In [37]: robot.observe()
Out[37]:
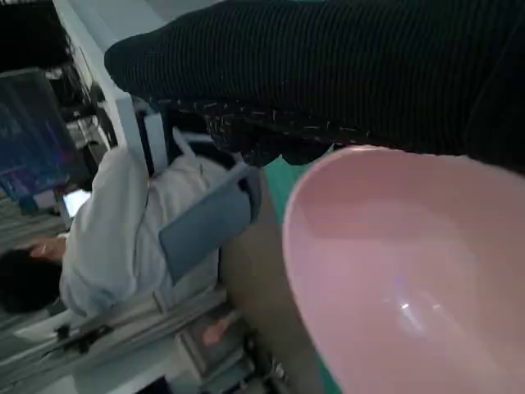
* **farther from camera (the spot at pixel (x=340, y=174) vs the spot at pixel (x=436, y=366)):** spot at pixel (x=436, y=366)
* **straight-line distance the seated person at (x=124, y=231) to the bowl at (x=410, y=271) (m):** 0.788
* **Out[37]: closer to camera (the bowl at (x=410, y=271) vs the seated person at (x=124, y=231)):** bowl
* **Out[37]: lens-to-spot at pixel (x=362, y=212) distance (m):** 0.213
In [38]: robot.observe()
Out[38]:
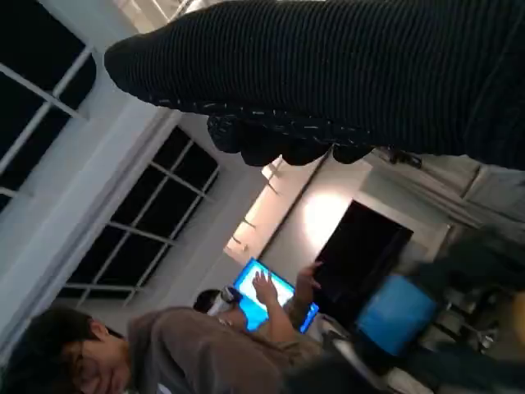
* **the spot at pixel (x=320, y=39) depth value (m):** 0.066
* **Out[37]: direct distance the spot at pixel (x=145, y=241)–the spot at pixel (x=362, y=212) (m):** 0.783
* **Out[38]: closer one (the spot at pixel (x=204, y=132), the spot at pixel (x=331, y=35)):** spot at pixel (x=331, y=35)
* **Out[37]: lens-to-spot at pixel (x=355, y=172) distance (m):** 0.183
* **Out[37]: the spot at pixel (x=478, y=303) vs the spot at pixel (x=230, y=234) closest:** spot at pixel (x=478, y=303)
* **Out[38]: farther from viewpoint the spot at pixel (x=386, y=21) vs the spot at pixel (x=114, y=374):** spot at pixel (x=114, y=374)
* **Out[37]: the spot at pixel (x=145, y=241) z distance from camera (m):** 0.889
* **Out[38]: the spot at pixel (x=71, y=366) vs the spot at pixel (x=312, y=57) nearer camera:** spot at pixel (x=312, y=57)
